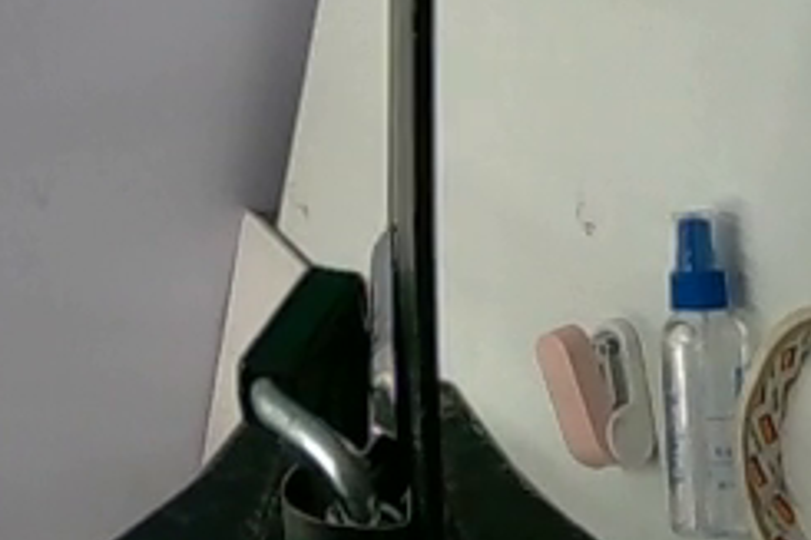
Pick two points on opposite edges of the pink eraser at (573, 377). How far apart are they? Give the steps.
Actual size: about 6.3 cm
Endpoints: (557, 328), (603, 466)
Size in the image = sqrt((603 - 557)^2 + (466 - 328)^2) = 145 px
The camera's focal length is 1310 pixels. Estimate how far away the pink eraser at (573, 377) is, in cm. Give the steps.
Depth = focal length * actual size / size in the image = 1310 * 6.3 / 145 = 56.9 cm
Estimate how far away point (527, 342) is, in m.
0.654
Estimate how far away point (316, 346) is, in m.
0.137
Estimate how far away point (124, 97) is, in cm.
82.3
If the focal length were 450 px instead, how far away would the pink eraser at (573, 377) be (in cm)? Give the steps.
Depth = focal length * actual size / size in the image = 450 * 6.3 / 145 = 19.6 cm
